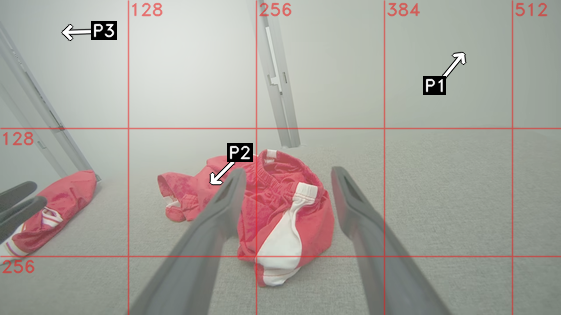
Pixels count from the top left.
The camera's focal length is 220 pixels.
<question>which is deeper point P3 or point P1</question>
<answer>point P3</answer>
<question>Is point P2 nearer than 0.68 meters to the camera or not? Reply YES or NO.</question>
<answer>YES.</answer>
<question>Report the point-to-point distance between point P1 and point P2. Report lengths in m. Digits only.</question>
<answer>0.743</answer>
